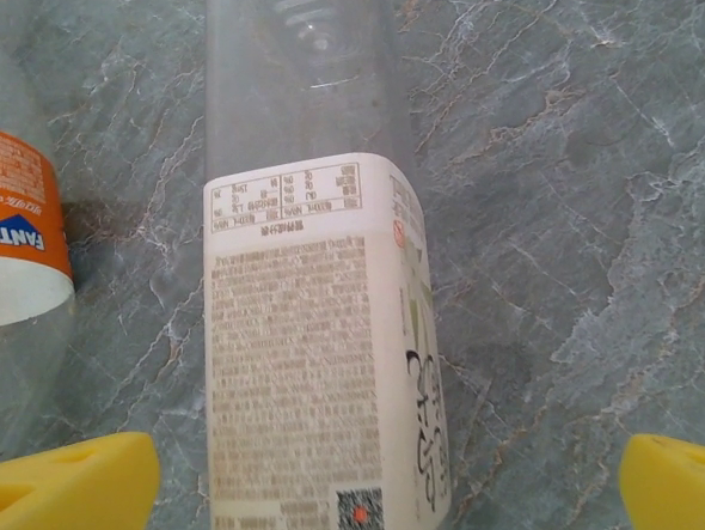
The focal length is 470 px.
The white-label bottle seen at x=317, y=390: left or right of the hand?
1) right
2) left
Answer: 2) left
